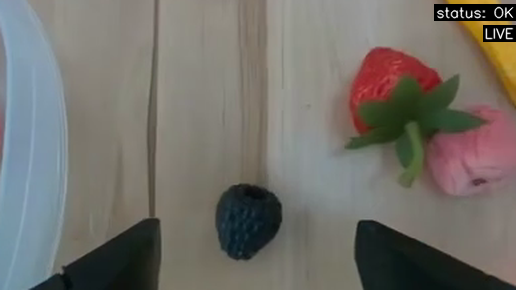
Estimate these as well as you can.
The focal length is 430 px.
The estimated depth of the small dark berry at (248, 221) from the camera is 0.145 m.
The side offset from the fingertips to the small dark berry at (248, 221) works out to 0.001 m left.
